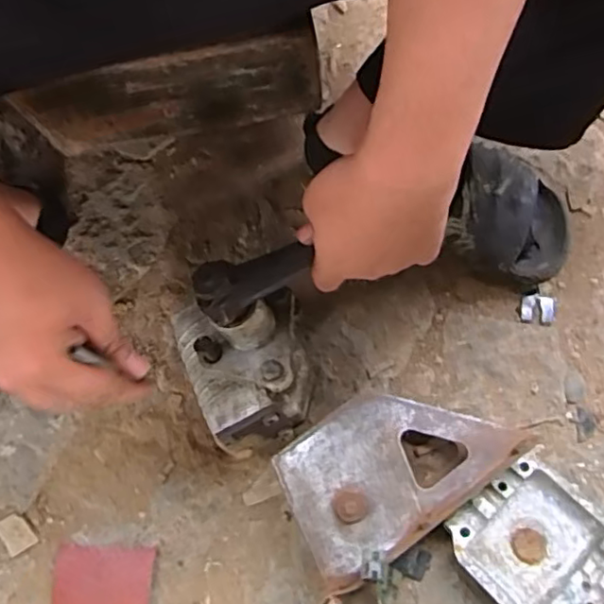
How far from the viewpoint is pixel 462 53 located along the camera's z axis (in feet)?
1.004

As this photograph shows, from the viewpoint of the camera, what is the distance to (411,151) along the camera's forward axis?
32.8 cm

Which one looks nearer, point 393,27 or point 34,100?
point 393,27

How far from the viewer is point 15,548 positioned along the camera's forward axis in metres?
0.614

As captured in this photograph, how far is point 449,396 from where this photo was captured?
0.630 metres

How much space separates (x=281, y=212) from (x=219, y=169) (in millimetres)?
84

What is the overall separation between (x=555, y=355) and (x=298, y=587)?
1.162ft

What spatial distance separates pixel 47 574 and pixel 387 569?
1.147ft

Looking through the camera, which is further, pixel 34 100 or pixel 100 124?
pixel 100 124

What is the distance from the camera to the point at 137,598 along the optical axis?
1.952ft

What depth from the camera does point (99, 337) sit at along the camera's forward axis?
0.397 m

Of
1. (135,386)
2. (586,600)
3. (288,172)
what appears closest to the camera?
(135,386)

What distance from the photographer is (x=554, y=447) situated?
61.4 cm

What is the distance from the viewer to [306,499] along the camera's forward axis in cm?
55.1

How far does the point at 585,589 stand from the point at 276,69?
0.546m

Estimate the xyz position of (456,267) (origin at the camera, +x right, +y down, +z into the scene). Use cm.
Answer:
(16.8, -3.7, 66.0)

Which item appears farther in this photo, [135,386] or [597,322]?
[597,322]

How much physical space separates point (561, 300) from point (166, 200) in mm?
443

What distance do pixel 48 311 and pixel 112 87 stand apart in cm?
28.5

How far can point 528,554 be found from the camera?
56.7cm

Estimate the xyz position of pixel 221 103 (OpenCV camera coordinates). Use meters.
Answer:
(-0.081, -0.200, 0.622)

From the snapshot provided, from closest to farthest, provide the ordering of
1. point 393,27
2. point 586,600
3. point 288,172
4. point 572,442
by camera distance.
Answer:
point 393,27
point 586,600
point 572,442
point 288,172

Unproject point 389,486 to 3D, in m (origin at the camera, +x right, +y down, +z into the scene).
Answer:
(0.080, 0.167, 0.547)
